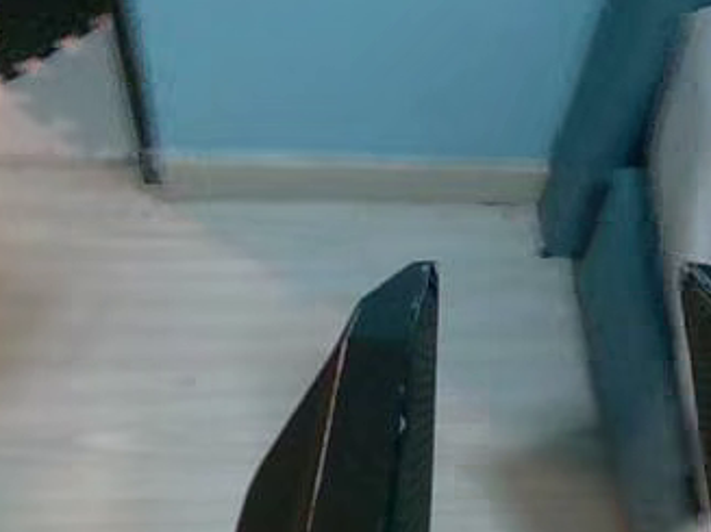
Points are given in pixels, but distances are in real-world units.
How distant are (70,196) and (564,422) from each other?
1.875 ft

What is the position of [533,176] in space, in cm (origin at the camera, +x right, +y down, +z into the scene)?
(20.5, -10.2, 99.7)

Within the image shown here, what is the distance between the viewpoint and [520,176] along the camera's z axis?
99.8cm

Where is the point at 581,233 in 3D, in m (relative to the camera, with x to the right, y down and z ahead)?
(0.244, -0.034, 0.934)

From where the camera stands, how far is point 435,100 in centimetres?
89.5

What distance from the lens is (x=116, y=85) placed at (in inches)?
42.42

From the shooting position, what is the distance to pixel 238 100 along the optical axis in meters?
0.892

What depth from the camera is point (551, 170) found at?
960 mm

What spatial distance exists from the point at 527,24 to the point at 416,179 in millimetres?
246

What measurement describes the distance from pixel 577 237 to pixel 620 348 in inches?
6.59

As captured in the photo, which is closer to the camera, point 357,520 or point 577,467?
point 357,520

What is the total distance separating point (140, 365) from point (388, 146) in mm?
331

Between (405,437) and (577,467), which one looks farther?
(577,467)

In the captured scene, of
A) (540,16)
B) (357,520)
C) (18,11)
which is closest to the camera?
(357,520)

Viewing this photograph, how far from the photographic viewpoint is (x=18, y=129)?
1.035 meters

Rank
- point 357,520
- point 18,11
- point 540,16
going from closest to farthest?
point 357,520 < point 540,16 < point 18,11

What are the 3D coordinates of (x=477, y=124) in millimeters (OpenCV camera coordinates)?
(130, -151, 930)

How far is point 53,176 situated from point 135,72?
206mm

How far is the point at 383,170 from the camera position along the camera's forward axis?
3.221 feet

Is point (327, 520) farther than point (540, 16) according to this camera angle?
No

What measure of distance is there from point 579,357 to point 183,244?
0.434 m

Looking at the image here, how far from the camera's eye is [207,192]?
99.8 cm

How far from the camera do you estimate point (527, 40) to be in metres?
0.827
